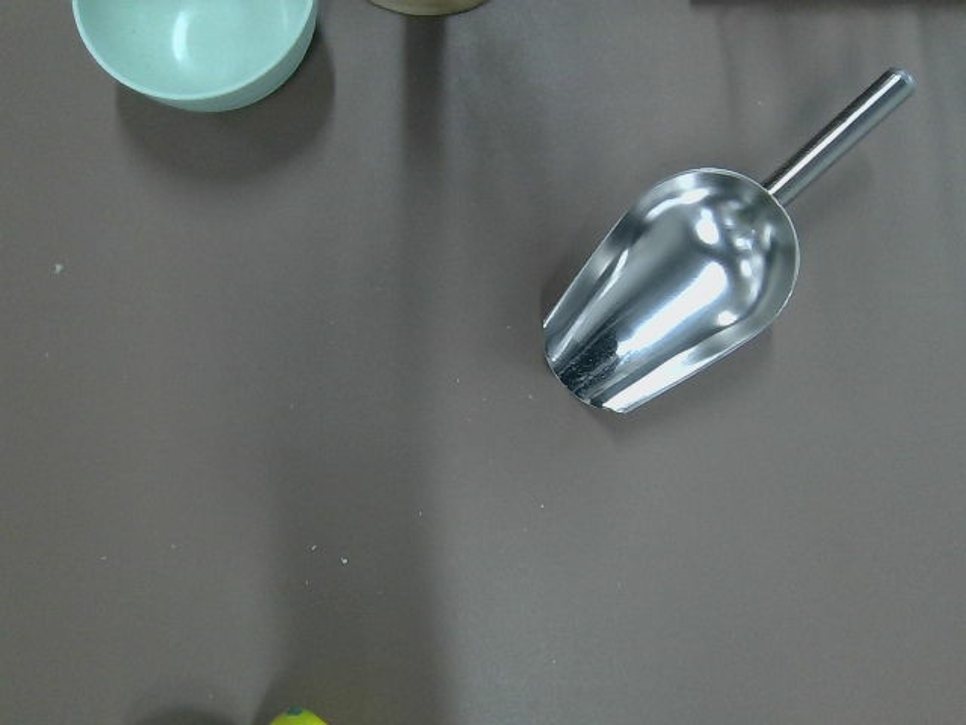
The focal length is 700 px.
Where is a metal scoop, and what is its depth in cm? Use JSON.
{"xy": [692, 272], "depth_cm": 38.6}
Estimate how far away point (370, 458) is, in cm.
40.6
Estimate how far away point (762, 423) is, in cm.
40.1
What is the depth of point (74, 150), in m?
0.428
